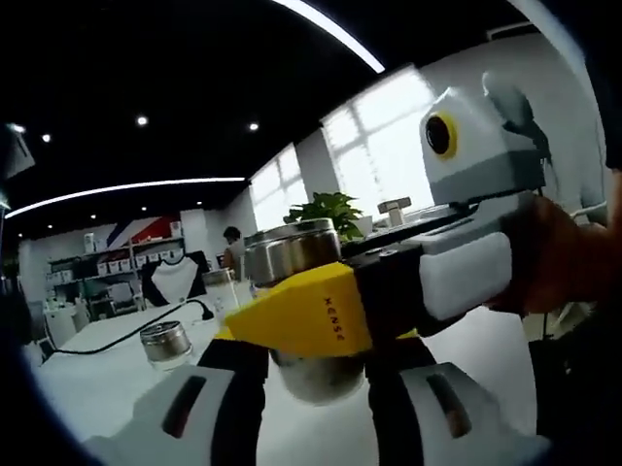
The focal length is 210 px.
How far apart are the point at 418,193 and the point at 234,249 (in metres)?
2.338

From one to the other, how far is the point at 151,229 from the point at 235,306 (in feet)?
17.611

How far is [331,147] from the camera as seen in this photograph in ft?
9.343

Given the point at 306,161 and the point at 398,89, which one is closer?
the point at 398,89

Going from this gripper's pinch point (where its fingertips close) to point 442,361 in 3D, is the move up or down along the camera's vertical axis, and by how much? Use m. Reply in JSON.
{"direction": "down", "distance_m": 0.061}

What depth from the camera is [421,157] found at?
79.66 inches

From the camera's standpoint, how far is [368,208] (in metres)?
2.598

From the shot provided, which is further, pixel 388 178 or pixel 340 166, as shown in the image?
pixel 340 166

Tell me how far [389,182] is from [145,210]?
17.879ft

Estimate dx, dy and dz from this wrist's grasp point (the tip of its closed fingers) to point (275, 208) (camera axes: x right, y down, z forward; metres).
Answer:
(-0.815, -0.505, 3.797)

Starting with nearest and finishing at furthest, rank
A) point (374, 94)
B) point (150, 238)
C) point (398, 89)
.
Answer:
point (398, 89) < point (374, 94) < point (150, 238)

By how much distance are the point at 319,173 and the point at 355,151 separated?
0.669 meters

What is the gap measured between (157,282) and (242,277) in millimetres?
1485

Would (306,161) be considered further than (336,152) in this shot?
Yes

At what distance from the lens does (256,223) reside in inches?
175.54

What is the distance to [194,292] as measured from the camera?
0.946 m

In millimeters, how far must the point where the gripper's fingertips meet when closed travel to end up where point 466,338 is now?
154

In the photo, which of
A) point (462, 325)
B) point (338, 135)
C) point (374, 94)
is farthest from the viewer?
point (338, 135)

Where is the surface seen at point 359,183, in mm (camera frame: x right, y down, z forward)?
(557, -636, 2643)

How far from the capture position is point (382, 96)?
216.6cm

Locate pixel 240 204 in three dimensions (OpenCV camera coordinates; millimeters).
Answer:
(-1932, -684, 4862)

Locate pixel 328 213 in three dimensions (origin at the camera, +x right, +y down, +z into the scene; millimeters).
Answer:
(49, -85, 943)

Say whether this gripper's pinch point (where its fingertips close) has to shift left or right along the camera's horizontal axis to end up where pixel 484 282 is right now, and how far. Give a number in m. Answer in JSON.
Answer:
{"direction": "right", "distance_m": 0.054}

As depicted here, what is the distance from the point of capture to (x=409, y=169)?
214.6 cm

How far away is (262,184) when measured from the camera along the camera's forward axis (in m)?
4.154

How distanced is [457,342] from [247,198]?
16.051 feet

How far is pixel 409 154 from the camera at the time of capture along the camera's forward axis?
2113mm
